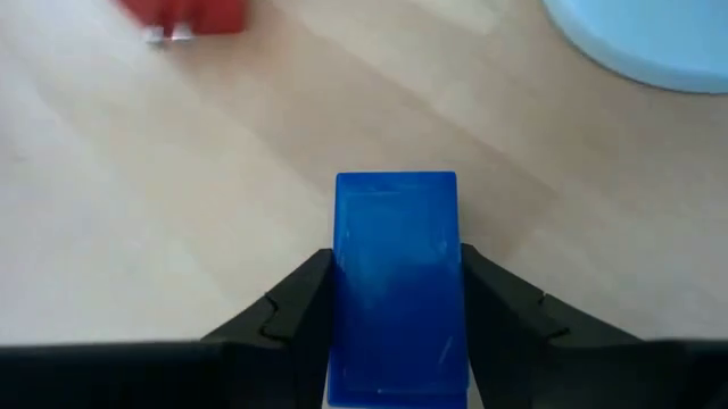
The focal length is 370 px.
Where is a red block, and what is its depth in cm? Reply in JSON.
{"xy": [211, 16], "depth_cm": 14.5}
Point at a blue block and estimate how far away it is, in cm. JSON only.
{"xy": [398, 368], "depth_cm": 9.0}
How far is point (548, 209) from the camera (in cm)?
11.6
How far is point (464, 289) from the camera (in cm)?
9.2
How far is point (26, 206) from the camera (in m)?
0.155
